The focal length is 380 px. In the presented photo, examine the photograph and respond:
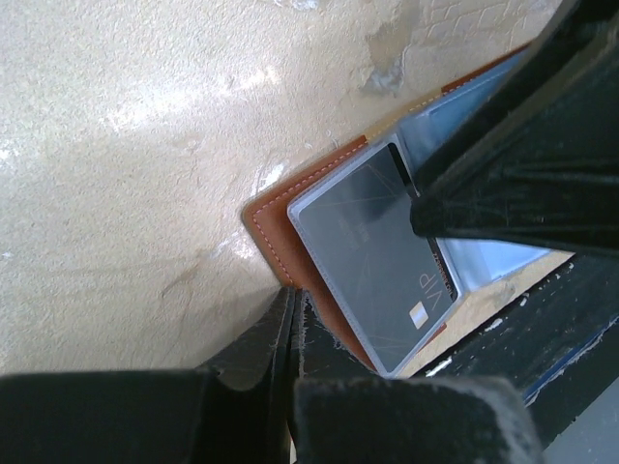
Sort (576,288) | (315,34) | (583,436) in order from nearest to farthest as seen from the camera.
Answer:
(315,34), (576,288), (583,436)

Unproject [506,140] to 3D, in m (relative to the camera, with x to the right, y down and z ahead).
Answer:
(0.056, -0.028, 0.109)

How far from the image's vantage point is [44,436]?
0.030 meters

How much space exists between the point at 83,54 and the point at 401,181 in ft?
0.388

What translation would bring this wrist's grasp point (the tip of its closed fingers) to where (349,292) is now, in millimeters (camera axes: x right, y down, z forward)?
(22, -1, 4)

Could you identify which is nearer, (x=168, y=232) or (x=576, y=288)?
(x=168, y=232)

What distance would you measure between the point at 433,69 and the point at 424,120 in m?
0.028

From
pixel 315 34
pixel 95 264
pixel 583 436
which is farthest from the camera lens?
pixel 583 436

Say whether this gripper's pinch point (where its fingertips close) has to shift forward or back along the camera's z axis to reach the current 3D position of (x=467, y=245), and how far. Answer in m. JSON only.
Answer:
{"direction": "forward", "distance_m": 0.026}

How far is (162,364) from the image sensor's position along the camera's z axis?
0.437ft

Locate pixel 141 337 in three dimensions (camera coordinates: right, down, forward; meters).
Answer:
(-0.060, 0.035, 0.129)

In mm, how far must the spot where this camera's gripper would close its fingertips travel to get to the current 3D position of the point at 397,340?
53

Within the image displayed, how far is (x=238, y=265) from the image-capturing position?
0.140 meters

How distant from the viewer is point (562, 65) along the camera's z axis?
12.6 centimetres

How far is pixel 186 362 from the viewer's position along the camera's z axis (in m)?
0.137

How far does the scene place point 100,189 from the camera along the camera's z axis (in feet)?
0.381

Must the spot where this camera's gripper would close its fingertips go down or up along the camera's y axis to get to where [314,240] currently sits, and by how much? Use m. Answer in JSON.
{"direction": "up", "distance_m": 0.022}

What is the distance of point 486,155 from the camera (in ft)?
0.373

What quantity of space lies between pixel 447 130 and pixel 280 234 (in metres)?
0.084

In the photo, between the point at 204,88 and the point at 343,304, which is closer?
the point at 204,88

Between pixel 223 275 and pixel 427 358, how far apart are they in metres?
0.118

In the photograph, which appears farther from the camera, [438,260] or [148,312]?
[438,260]

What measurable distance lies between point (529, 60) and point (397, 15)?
0.056 metres

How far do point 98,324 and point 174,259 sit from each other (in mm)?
31

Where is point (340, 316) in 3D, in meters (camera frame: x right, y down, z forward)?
(0.011, 0.034, 0.158)

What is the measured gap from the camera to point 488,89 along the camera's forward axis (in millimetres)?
159

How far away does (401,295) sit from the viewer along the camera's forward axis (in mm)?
164
